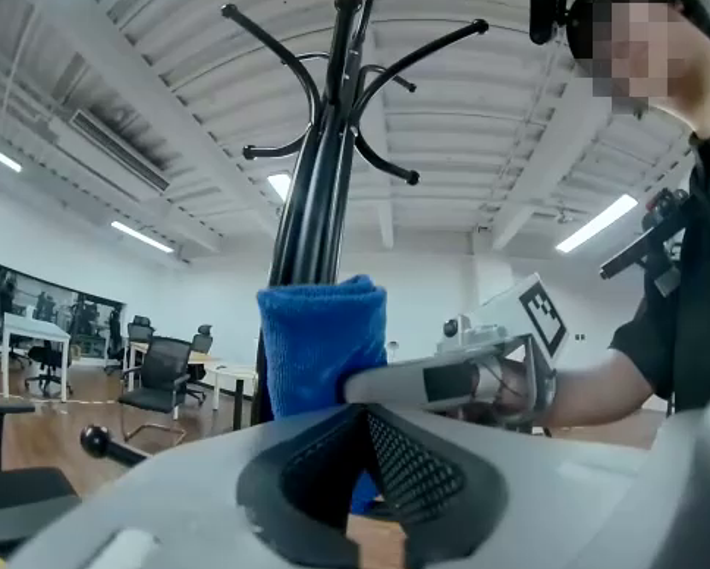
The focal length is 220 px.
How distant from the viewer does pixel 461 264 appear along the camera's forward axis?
3195 millimetres

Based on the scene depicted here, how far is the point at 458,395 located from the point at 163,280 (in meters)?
5.67

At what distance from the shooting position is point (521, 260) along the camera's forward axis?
119.20 inches

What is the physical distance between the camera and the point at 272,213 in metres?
3.07

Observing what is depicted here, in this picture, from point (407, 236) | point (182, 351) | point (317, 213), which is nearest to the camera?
point (317, 213)

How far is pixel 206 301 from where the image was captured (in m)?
3.77

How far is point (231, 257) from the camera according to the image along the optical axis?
387.7 centimetres

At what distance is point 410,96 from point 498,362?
2.04 metres

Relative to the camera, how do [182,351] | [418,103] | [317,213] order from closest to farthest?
[317,213], [418,103], [182,351]

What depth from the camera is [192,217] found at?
3336 mm

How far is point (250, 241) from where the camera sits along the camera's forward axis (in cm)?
388.3

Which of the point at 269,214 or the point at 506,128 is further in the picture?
the point at 269,214

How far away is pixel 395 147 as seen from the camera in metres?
1.96

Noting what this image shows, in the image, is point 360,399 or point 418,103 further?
point 418,103

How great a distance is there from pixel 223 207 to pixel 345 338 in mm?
3812

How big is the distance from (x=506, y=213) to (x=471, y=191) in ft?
1.78

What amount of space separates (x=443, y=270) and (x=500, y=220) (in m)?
1.09

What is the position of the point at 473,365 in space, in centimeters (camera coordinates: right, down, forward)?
(7.4, 5.1, 12.3)

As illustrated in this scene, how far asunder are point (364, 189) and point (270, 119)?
1.33m

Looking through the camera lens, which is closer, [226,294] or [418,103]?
[418,103]

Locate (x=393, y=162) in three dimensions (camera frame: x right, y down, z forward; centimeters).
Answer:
(40.2, -129.6, 215.4)

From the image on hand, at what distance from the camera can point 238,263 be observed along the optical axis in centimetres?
382.9

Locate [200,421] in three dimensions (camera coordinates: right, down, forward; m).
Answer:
(-1.858, 1.609, 2.058)
